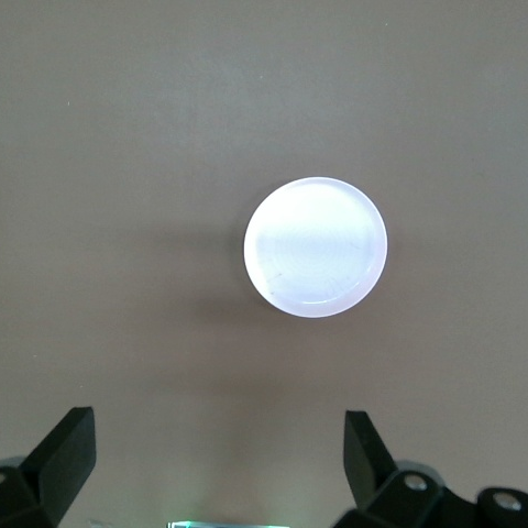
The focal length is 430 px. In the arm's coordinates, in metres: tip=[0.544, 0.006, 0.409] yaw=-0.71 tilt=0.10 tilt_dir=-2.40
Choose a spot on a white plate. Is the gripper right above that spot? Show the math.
White plate: pixel (316, 242)
Spot straight below the gripper: (243, 247)
Error right in the image ≈ 0.096 m
Error up in the image ≈ 0.003 m
Image right, in the arm's axes = (cos(yaw), sin(yaw)) = (cos(-0.71), sin(-0.71)) = (0.758, -0.652)
Image up, in the arm's axes = (-sin(yaw), cos(yaw)) = (0.652, 0.758)
Move = error right × image right + error up × image up = 0.096 × (0.758, -0.652) + 0.003 × (0.652, 0.758) = (0.075, -0.060) m
Target = tip + move = (0.544, 0.006) + (0.075, -0.060) = (0.619, -0.054) m
Distance to move = √(0.075² + (-0.060)²) = 0.096 m
Lined up (within 0.02 m)? 0.096 ≥ 0.02, so no
